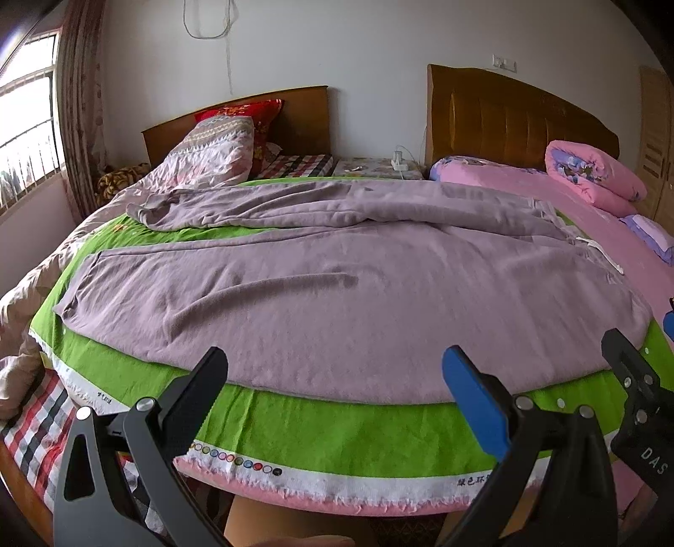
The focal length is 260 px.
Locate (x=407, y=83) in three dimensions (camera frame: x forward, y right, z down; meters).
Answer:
(1.210, 0.431, -1.166)

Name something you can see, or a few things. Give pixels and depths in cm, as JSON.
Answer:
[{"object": "green cloth", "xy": [319, 428], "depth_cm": 14.6}, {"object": "pants", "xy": [329, 303], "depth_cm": 23.5}]

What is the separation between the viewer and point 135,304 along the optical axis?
0.792 feet

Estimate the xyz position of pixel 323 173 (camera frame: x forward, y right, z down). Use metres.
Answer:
(1.258, -0.066, -0.528)

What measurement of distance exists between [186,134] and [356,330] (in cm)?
196.2

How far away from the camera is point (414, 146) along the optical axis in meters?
1.458

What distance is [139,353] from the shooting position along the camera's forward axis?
0.616 feet

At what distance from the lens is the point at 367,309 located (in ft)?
0.746

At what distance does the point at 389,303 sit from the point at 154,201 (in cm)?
55.1

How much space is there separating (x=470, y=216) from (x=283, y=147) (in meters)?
1.499

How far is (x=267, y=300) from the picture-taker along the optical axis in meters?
0.241

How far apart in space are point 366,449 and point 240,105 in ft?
5.709

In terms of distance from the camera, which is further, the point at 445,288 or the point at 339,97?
the point at 339,97

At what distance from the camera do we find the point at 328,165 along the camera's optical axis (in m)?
1.369

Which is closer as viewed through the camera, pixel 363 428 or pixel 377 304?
pixel 363 428

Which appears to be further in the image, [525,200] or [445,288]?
[525,200]

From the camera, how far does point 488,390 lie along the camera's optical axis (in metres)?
0.071

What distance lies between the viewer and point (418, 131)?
1.392 metres
